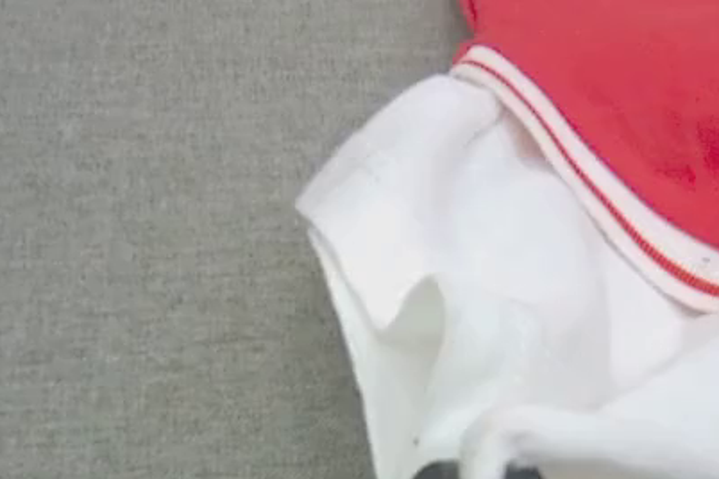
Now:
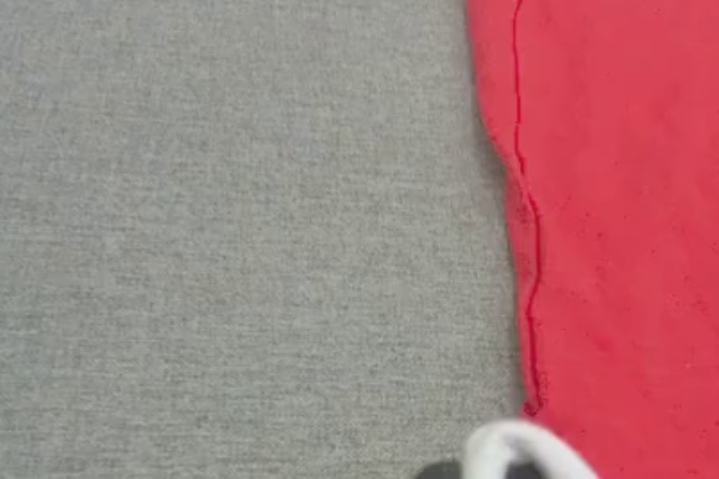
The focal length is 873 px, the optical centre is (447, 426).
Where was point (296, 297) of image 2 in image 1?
[272, 170]
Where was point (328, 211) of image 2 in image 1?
[302, 82]
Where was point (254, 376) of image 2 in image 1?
[232, 253]
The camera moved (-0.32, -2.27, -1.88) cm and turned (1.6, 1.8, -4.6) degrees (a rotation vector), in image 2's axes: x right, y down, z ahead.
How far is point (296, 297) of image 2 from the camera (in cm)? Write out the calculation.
Same point in image 1: (272, 170)
Lens distortion: small
With the camera's turn undone = (272, 170) rotated by (-1.6, -1.8, 4.6) degrees = (265, 180)
Parallax in y = 180 - 297 = -117 px
Pixels from centre = 180 - 426 = -246 px
Depth = (focal length * move down - pixels from centre * move ahead) / parallax = (873 * (-2.27) - (-246) * (-1.88)) / (-117) = (-1981.71 - 462.48) / (-117) = -2444.19 / (-117) = 20.9 cm
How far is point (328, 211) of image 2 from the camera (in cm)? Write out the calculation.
Same point in image 1: (302, 82)
Lens distortion: small
With the camera's turn undone = (302, 82) rotated by (-1.6, -1.8, 4.6) degrees = (302, 97)
Parallax in y = 97 - 211 = -114 px
Pixels from centre = 97 - 426 = -329 px
Depth = (focal length * move down - pixels from centre * move ahead) / parallax = (873 * (-2.27) - (-329) * (-1.88)) / (-114) = (-1981.71 - 618.52) / (-114) = -2600.23 / (-114) = 22.8 cm
